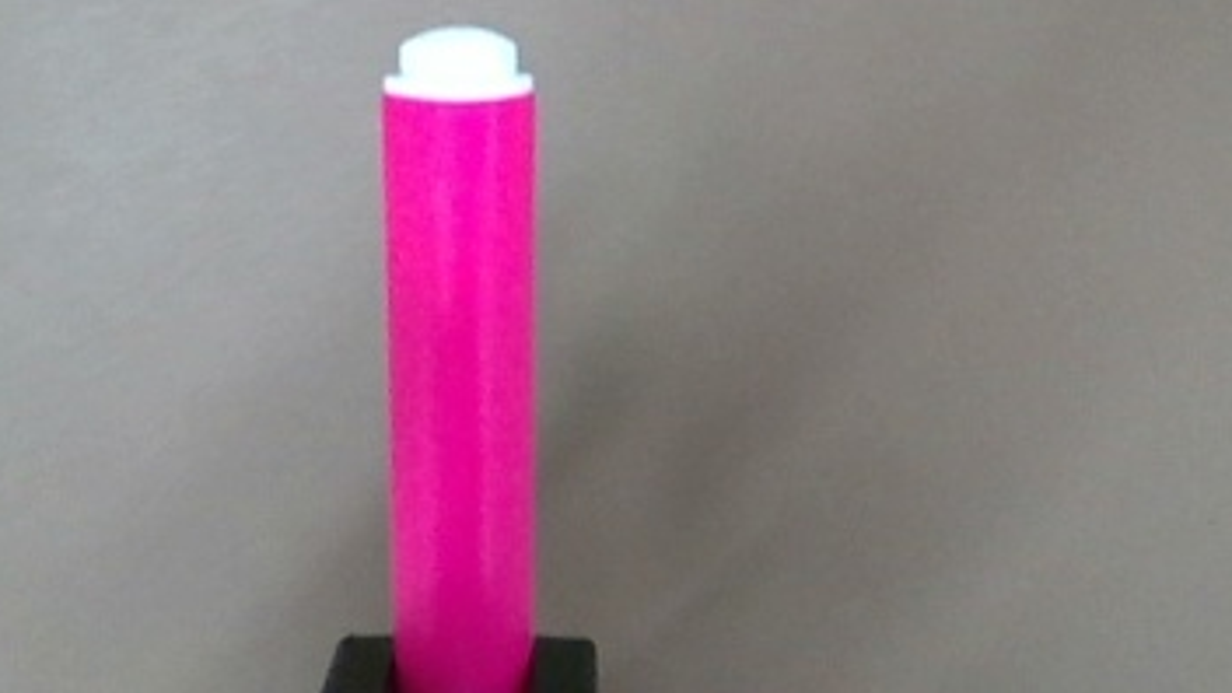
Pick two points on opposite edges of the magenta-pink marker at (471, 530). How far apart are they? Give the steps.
Physical span ≈ 1.4 cm
Edges: (393, 530), (533, 530)
Span in the image = 533 - 393 = 140 px
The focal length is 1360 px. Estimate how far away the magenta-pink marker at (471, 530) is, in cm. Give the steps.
Distance = focal length × physical span / span in the image = 1360 × 1.4 / 140 = 13.6 cm
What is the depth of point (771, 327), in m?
0.356
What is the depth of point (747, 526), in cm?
35.7
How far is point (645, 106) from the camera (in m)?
0.351
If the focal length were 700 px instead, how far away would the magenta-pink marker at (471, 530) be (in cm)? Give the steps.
Distance = focal length × physical span / span in the image = 700 × 1.4 / 140 = 7.0 cm
